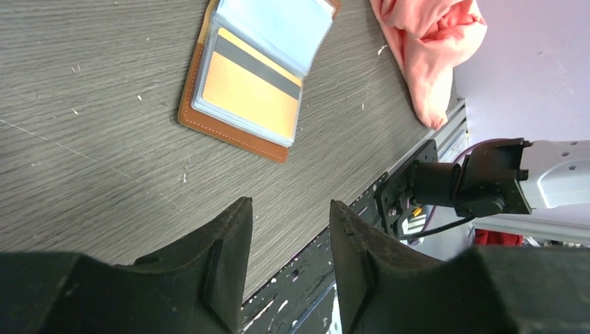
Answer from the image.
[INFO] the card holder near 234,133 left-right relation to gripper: Left.
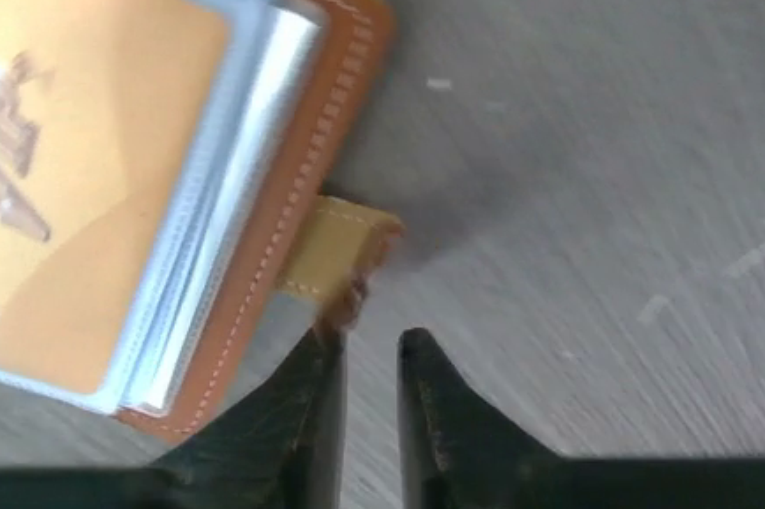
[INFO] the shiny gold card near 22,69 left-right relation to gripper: Left.
